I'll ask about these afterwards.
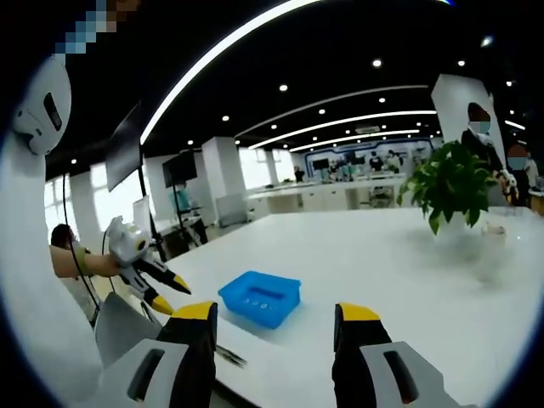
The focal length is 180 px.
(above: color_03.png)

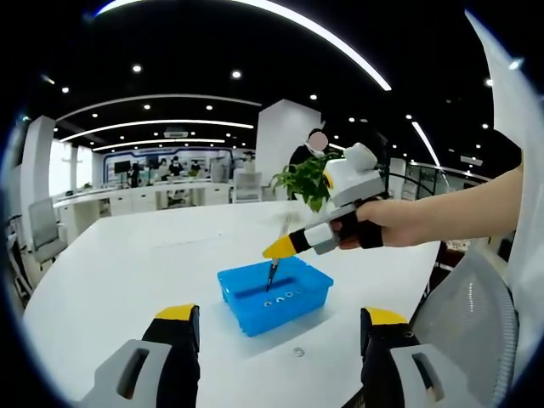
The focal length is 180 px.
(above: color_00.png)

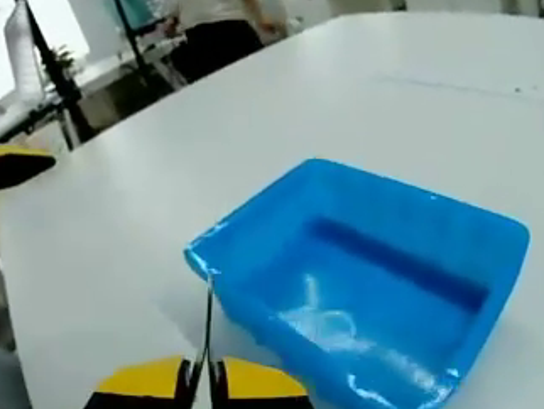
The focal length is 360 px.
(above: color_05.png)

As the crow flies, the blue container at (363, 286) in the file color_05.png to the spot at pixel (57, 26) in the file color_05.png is 4.46 meters.
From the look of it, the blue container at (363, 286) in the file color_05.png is 0.22 meters from the camera.
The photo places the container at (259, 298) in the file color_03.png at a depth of 0.42 meters.
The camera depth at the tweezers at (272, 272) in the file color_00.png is 0.24 meters.
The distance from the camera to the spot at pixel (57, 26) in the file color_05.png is 3.23 meters.
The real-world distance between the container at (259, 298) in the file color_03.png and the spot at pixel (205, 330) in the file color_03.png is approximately 0.38 meters.
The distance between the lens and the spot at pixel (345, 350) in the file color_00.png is 0.19 meters.
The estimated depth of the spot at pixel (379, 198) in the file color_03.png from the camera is 3.92 meters.
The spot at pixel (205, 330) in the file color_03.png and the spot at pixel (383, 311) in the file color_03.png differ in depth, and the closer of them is the spot at pixel (205, 330) in the file color_03.png.
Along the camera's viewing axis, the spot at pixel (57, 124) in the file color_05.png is 0.55 meters out.
